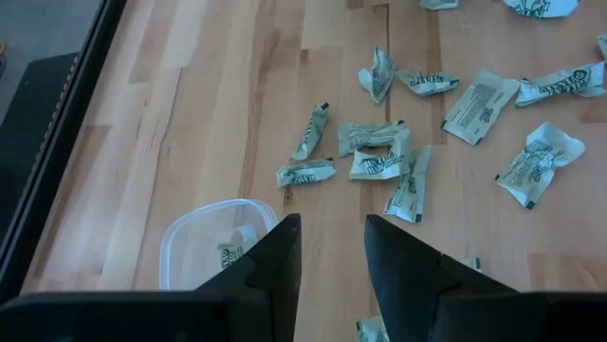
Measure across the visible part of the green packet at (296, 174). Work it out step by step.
Actual size ~ 4.9 cm
Endpoints: (276, 179), (333, 166)
Apparent size = sqrt((333 - 276)**2 + (179 - 166)**2) = 58 px
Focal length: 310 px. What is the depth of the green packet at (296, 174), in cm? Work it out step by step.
Distance = focal length * actual size / apparent size = 310 * 4.9 / 58 = 26.2 cm
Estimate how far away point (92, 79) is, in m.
0.38
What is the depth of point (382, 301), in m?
0.09
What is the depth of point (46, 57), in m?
1.94
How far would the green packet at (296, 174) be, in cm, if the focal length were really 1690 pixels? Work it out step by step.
Distance = focal length * actual size / apparent size = 1690 * 4.9 / 58 = 142.8 cm
